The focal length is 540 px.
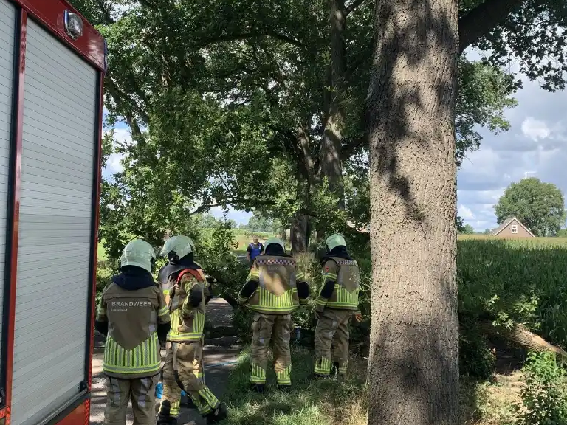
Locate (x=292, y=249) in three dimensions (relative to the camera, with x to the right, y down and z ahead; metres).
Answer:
(0.21, 0.88, 12.88)

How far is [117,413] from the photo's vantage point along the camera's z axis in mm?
4426

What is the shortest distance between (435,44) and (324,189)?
232 inches

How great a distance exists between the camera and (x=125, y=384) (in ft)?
14.7

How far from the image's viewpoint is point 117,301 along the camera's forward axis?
4.44 metres

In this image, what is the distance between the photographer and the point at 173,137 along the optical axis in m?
9.74

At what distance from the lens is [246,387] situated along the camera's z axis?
697 cm

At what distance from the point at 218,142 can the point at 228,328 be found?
140 inches

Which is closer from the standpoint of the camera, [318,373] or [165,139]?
[318,373]

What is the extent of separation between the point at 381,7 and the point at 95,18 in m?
10.9

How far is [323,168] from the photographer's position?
43.2 ft

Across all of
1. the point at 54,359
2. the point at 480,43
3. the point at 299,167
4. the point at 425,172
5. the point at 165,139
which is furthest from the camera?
the point at 299,167

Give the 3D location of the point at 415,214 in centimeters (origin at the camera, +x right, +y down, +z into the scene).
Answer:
(100, 1, 420)

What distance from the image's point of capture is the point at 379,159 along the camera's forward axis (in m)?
4.38

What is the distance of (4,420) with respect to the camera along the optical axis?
92.3 inches

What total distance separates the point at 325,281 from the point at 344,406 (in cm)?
186

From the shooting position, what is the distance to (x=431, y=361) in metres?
4.15

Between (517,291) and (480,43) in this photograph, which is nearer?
(517,291)

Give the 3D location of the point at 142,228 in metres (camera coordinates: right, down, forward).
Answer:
(-2.43, 0.27, 9.27)

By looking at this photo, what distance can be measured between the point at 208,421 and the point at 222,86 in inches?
470

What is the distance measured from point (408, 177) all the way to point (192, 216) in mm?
6205

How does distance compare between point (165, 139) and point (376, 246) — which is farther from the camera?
point (165, 139)

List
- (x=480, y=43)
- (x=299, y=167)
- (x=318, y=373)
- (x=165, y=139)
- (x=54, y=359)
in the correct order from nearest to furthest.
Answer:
(x=54, y=359) < (x=318, y=373) < (x=165, y=139) < (x=480, y=43) < (x=299, y=167)
